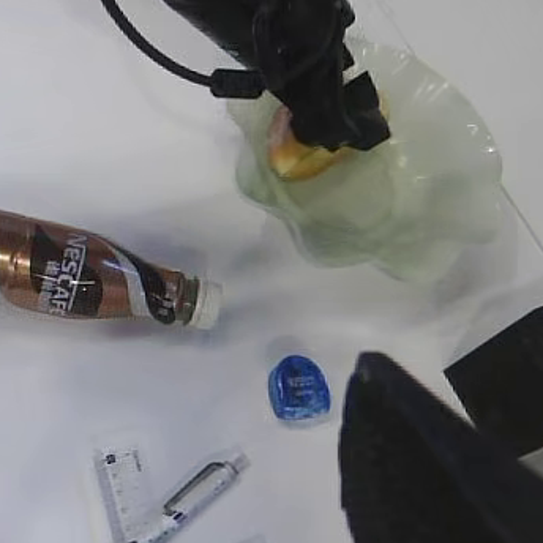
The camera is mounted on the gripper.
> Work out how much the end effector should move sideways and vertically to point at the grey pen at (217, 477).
4.0 cm to the right / 27.3 cm down
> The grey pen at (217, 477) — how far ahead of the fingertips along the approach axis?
About 26.9 cm
